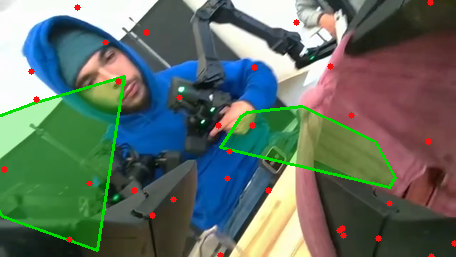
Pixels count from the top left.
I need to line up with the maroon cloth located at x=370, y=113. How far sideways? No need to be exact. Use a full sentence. The left/right displacement of the maroon cloth located at x=370, y=113 relative to the tool tip is 7cm right.
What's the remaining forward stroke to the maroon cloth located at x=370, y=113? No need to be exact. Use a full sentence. The approach depth from the fingertips to the maroon cloth located at x=370, y=113 is about 4cm.
